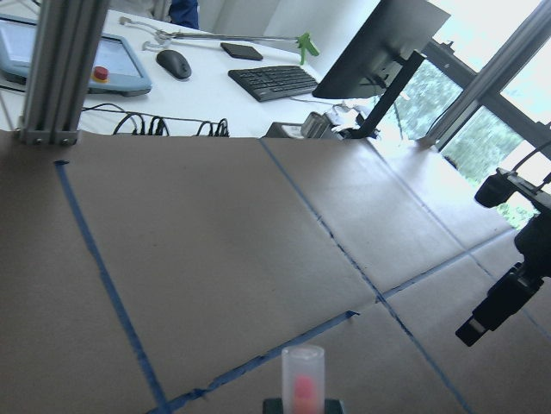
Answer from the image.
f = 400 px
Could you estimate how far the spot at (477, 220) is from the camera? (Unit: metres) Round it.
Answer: About 1.12 metres
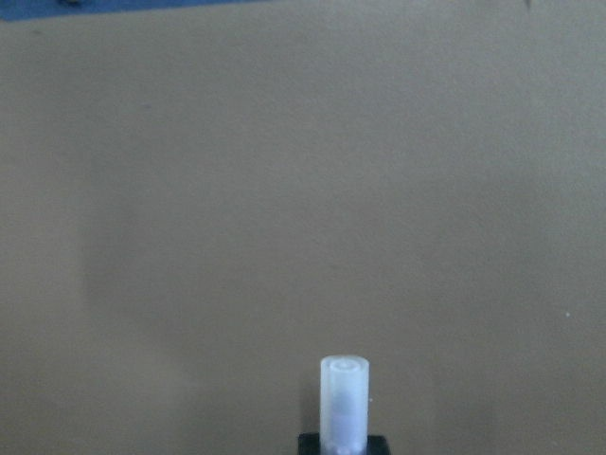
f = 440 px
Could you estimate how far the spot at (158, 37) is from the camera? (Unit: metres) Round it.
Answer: About 0.23 metres
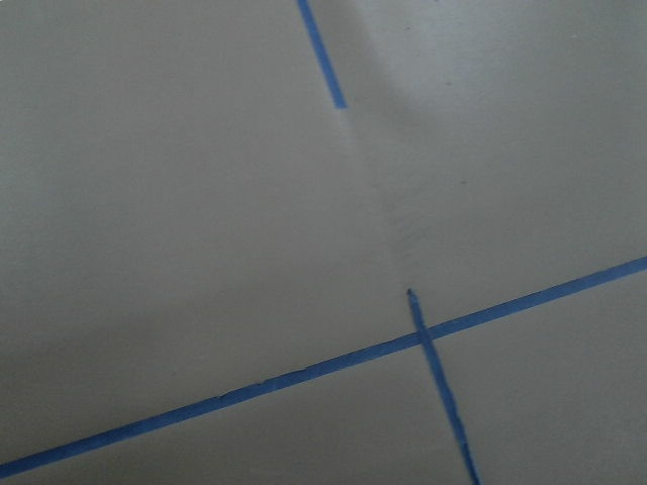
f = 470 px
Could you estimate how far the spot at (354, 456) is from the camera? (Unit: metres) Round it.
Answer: About 0.36 metres
